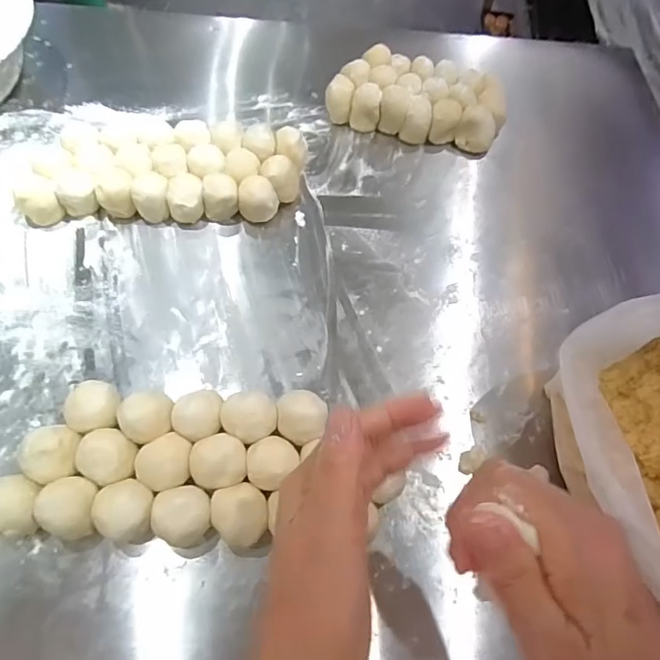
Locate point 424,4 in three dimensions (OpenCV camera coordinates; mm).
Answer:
(436, -1501, 2229)

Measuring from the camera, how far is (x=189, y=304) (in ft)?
1.579

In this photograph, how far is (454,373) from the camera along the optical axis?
467 millimetres

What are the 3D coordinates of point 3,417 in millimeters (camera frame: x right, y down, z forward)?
(-284, 76, 420)

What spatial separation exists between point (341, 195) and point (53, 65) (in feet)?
1.418

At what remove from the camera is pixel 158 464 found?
371 mm

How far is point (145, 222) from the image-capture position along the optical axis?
522 mm

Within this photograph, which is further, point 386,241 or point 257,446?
point 386,241

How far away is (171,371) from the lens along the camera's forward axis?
17.49 inches

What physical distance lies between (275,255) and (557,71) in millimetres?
520

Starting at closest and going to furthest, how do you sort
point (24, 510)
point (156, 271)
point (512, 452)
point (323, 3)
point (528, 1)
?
point (24, 510) → point (512, 452) → point (156, 271) → point (528, 1) → point (323, 3)

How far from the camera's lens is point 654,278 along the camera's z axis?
22.03 inches

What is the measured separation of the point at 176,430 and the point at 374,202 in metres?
0.337

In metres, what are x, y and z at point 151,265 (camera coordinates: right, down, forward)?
(-0.185, -0.067, 0.501)

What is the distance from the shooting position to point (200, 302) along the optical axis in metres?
0.482

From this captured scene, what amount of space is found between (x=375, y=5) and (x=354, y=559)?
2601mm

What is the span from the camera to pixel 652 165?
0.626 m

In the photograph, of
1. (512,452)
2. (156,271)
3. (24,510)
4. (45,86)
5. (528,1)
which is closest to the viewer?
(24,510)

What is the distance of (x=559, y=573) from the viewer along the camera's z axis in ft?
0.634

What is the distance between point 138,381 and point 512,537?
35.1 centimetres

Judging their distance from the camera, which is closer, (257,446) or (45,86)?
(257,446)

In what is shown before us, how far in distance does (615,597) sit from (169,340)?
0.391 metres

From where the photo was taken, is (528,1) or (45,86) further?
(528,1)
